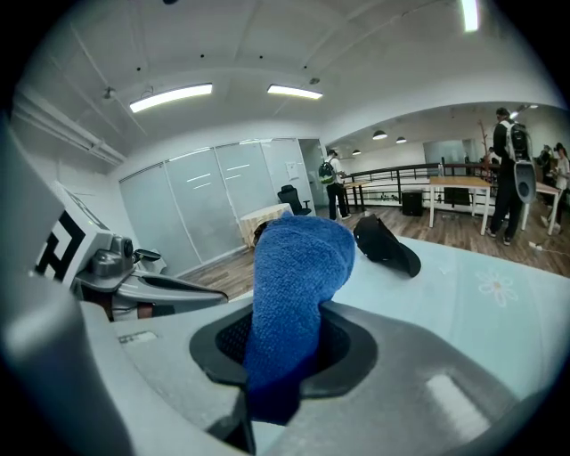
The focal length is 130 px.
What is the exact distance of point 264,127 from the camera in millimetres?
2774

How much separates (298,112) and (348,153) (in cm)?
255.3

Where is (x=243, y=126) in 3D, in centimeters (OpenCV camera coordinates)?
(-96.8, -233.7, 253.0)

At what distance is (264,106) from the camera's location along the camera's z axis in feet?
8.654

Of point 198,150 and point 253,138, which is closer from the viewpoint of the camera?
point 198,150

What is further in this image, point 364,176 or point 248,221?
point 364,176

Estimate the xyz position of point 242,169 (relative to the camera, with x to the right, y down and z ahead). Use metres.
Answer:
(-0.946, -1.292, 2.699)

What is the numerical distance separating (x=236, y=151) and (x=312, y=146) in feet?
8.129

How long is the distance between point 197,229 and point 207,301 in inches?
113.67

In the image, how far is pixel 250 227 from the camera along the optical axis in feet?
6.990

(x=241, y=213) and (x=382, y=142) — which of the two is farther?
(x=382, y=142)

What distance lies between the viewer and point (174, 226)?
86.36 inches

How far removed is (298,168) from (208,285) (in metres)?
3.331

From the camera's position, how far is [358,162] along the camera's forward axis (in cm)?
450.6

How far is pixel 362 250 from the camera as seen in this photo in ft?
1.326

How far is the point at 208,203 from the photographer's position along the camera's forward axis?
247.1 cm

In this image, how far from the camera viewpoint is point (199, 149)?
219.1 cm

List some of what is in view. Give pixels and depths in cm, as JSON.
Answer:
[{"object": "cap", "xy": [384, 245], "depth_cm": 32.2}]
